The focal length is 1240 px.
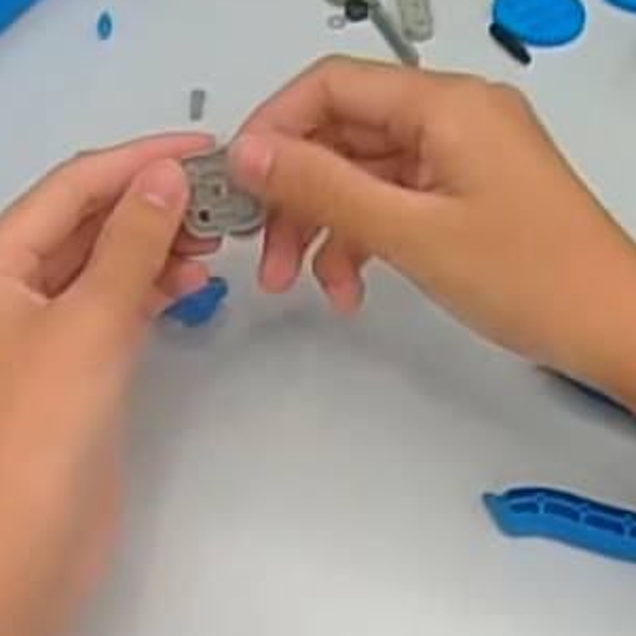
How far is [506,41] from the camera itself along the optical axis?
50.9cm

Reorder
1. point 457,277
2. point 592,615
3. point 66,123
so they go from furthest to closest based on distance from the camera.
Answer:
1. point 66,123
2. point 592,615
3. point 457,277

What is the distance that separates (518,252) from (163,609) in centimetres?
14.2

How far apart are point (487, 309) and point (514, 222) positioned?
0.080 ft

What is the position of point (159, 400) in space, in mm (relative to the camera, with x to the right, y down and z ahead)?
(-50, 26, 400)

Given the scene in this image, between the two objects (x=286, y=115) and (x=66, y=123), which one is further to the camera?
(x=66, y=123)

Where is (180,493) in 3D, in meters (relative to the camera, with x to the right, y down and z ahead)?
(-0.041, 0.052, 0.381)

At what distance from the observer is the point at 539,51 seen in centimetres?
50.8

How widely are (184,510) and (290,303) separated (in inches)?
3.35

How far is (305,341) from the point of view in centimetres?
41.8

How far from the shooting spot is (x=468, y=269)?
33.3 cm

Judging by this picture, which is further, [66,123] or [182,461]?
[66,123]

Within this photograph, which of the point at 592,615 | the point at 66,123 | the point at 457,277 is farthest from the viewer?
the point at 66,123

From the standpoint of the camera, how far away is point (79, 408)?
0.308m

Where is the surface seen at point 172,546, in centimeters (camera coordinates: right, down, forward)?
(-4.2, 6.6, 37.1)

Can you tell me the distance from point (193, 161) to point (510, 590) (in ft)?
0.514

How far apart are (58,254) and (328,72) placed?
95 millimetres

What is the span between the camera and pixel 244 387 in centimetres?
40.7

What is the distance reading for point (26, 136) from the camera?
0.478 metres

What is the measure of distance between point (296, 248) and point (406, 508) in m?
0.085

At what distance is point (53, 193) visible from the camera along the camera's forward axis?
34.7cm

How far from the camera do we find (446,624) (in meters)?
0.375

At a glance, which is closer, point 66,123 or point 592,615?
point 592,615
